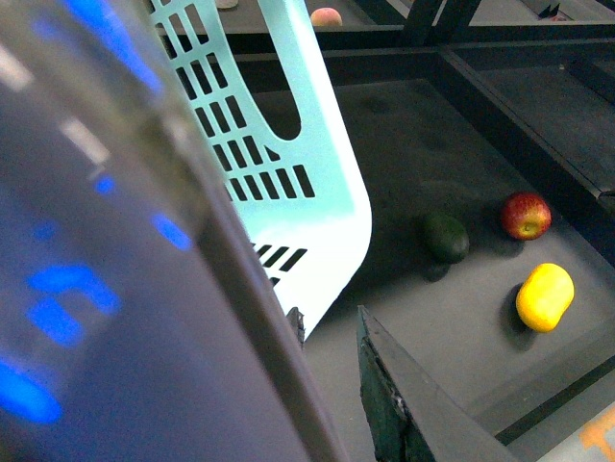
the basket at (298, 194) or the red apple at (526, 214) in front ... basket
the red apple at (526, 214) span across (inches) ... 3.0
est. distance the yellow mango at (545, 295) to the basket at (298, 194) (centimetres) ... 46.3
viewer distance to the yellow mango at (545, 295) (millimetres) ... 539
